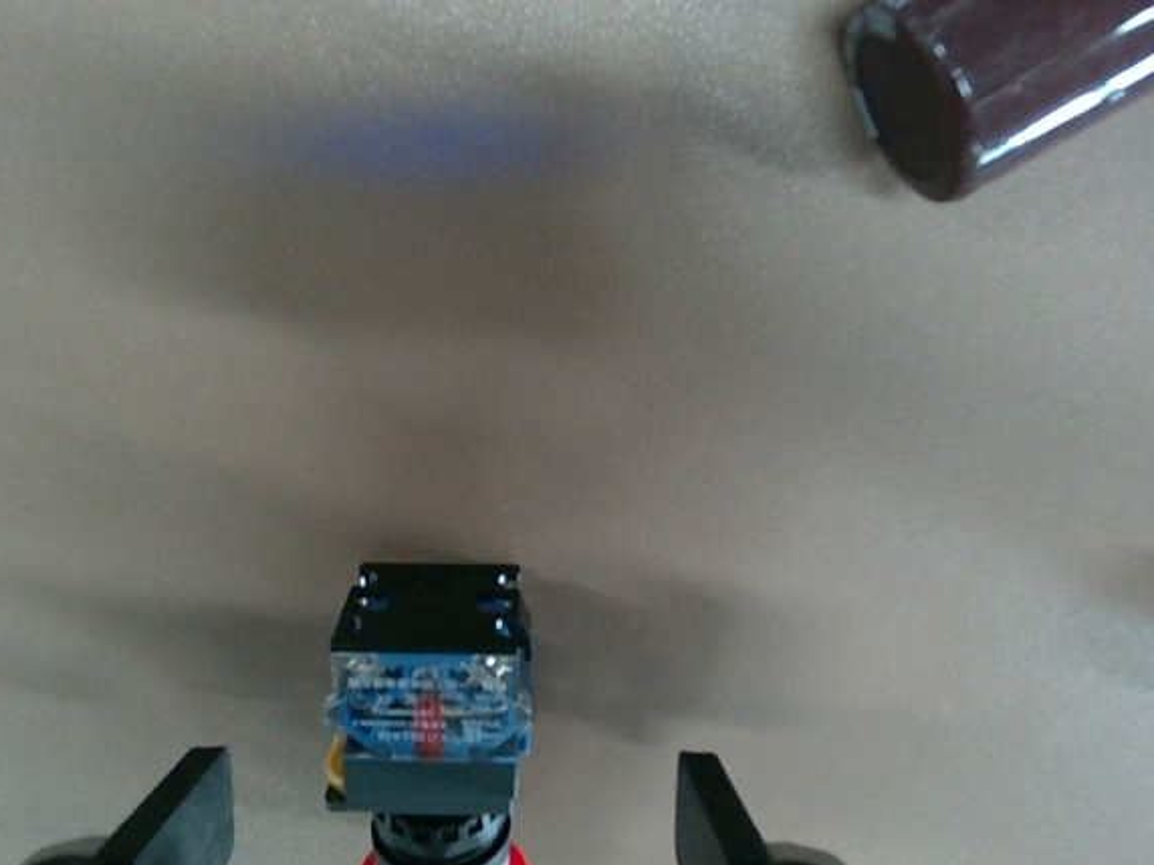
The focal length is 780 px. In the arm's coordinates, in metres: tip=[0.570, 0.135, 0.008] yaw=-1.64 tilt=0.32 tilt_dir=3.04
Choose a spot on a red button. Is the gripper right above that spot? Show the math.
Red button: pixel (432, 789)
Where the gripper would land: (462, 771)
Offset right in the image: about -0.005 m
Offset up in the image: about 0.012 m, after correcting for the viewing angle (in raw pixels, the point is below the landing spot)
Image right, in the arm's axes = (cos(yaw), sin(yaw)) = (cos(-1.64), sin(-1.64)) = (-0.069, -0.998)
Image up, in the arm's axes = (-sin(yaw), cos(yaw)) = (0.998, -0.069)
Move = offset right * image right + offset up * image up = -0.005 * (-0.069, -0.998) + 0.012 * (0.998, -0.069) = (0.012, 0.004) m
Target = tip + move = (0.570, 0.135) + (0.012, 0.004) = (0.582, 0.139) m
Length of the move = sqrt(0.012^2 + 0.004^2) = 0.013 m
Lined up (within 0.02 m)? 0.013 < 0.02, so yes
